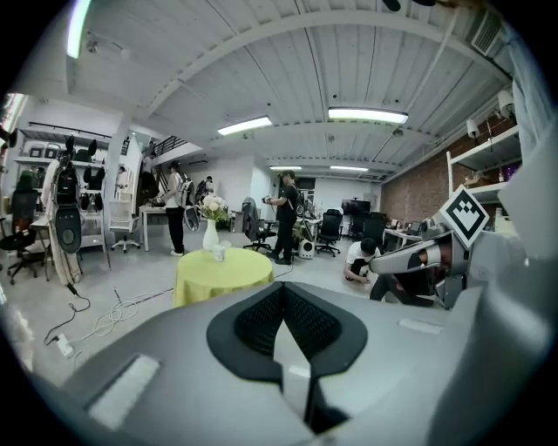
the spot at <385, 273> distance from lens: 0.16m
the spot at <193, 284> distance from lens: 0.43m
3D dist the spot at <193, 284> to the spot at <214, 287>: 0.10m
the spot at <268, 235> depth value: 2.62m
